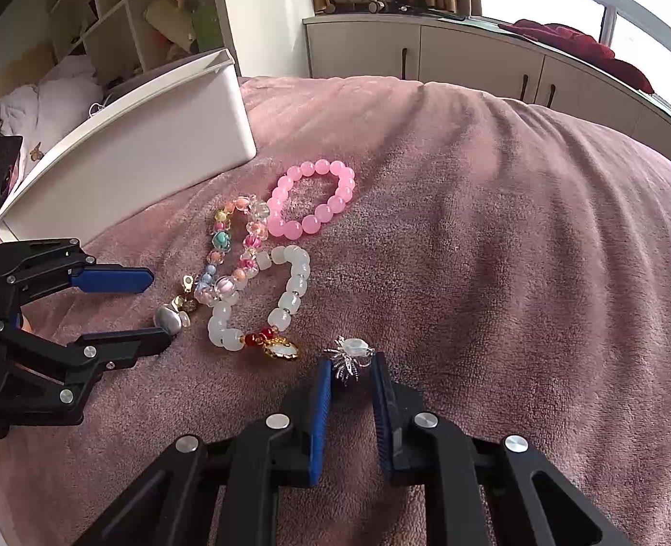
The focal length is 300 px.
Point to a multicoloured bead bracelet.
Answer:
[232, 242]

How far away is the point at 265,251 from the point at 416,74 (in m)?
0.833

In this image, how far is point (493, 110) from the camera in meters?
0.264

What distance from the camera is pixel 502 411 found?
0.312ft

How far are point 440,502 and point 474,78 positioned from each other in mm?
926

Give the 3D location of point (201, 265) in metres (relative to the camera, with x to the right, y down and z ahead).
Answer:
(-0.088, -0.006, 0.181)

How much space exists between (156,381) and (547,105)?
38.91 inches

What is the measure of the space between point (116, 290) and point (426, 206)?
0.680 ft

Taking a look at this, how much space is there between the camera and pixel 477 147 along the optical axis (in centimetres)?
20.5

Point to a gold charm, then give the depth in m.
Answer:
[281, 348], 0.125 m

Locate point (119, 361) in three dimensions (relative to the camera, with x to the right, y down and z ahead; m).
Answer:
(-0.110, 0.042, 0.116)

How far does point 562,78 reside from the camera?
1.629ft

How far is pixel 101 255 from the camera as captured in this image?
20.0cm

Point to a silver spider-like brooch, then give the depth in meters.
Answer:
[350, 353], 0.120 meters

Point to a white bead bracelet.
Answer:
[275, 300]

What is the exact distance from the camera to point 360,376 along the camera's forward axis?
0.118 meters

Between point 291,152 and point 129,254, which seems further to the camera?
point 291,152

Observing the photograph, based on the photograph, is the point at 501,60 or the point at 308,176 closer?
the point at 308,176

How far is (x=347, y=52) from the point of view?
0.730 metres

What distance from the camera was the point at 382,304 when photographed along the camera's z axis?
13.6 centimetres

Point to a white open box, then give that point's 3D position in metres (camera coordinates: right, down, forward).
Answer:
[136, 150], at (-0.169, -0.104, 0.193)

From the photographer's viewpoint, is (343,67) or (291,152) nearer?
(291,152)

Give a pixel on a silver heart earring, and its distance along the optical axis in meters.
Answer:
(167, 319), 0.147 meters
